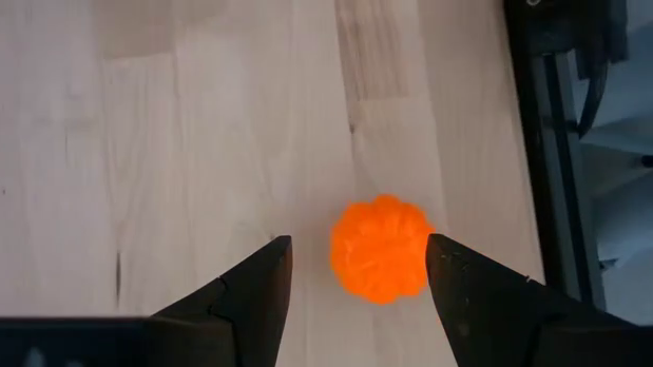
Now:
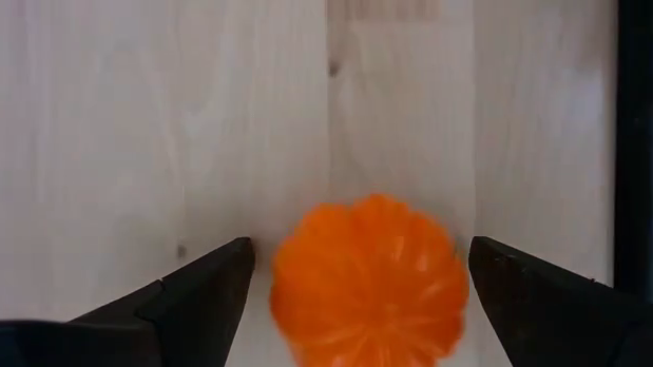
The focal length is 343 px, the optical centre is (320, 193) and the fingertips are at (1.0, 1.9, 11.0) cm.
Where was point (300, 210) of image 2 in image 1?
[339, 208]
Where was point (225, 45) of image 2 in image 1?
[289, 119]
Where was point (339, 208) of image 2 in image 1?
[363, 204]
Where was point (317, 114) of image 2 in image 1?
[345, 154]
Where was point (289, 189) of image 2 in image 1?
[331, 196]
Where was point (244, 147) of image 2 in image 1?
[303, 174]
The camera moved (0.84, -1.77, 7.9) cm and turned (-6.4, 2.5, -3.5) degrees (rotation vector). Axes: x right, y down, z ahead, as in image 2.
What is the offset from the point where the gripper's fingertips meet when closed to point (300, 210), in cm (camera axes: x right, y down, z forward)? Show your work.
Match in image 1: (339, 208)
Lens distortion: small
Without the rotation = (339, 208) rotated by (6.4, -2.5, 3.5) degrees = (324, 170)
Disparity in y = 170 − 210 = -40 px
Pixels from centre = 170 − 193 = -23 px
Depth = (focal length × move down − pixels from centre × move ahead) / disparity = (343 × (-1.77) − (-23) × 7.9) / (-40) = (-607.11 − (-181.7)) / (-40) = -425.41 / (-40) = 10.6 cm
Right of the camera = (x − centre x) × depth / focal length = (300 − 320) × 10.6 / 343 = -0.6 cm
Down from the camera = (y − centre y) × depth / focal length = (210 − 193) × 10.6 / 343 = 0.5 cm
From the fingertips = (right, down, depth) − fingertips = (-0.6, 0.5, 10.6) − (1.0, 1.9, 11.0) = (-1.6, -1.4, -0.4) cm
Would the fingertips close on that exact spot? maybe
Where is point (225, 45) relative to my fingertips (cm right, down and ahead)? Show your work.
Match in image 1: (289, 119)
Lens distortion: small
Without the rotation = (289, 119) rotated by (6.4, -2.5, 3.5) degrees = (279, 75)
Disparity in x = 279 − 225 = 54 px
Pixels from centre = 279 − 320 = -41 px
Depth = (focal length × move right − pixels from centre × move ahead) / disparity = (343 × 0.84 − (-41) × 7.9) / 54 = (288.12 − (-323.9)) / 54 = 612.02 / 54 = 11.3 cm
Right of the camera = (x − centre x) × depth / focal length = (225 − 320) × 11.3 / 343 = -3.1 cm
Down from the camera = (y − centre y) × depth / focal length = (45 − 193) × 11.3 / 343 = -4.9 cm
From the fingertips = (right, down, depth) − fingertips = (-3.1, -4.9, 11.3) − (1.0, 1.9, 11.0) = (-4.1, -6.8, 0.3) cm
Would the fingertips close on that exact spot? no
